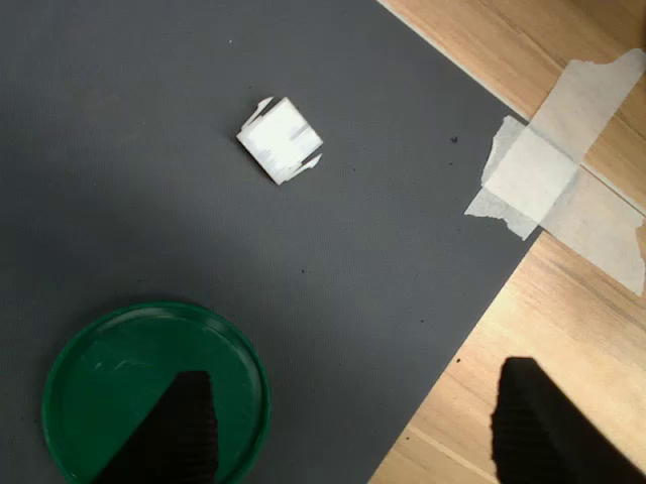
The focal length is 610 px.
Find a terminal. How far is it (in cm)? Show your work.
Pixel: (279, 139)
Edges: (255, 111), (305, 169)
Span in pixels = sqrt((305 - 255)**2 + (169 - 111)**2) = 77 px
Real span ~ 3.0 cm
Distance from the camera = focal length * real span / span in pixels = 610 * 3.0 / 77 = 23.8 cm
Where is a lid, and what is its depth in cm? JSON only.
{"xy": [121, 374], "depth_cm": 24.8}
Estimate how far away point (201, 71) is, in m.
0.240
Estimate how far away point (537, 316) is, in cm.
26.7
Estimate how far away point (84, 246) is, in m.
0.243
